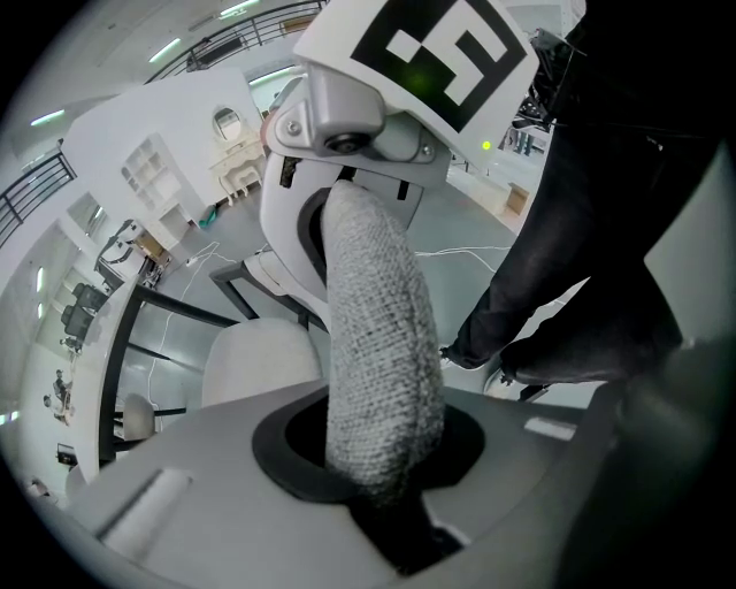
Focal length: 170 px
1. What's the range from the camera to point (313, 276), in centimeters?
I'd say 11.8 cm.
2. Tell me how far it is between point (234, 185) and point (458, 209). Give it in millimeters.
Straight line: 3504 mm.
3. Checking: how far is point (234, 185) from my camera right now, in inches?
It's roughly 93.5 in from the lens.
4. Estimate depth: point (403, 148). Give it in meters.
Close to 0.079 m.
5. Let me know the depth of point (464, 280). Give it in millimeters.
Looks like 942 mm.
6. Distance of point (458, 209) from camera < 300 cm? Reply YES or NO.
YES
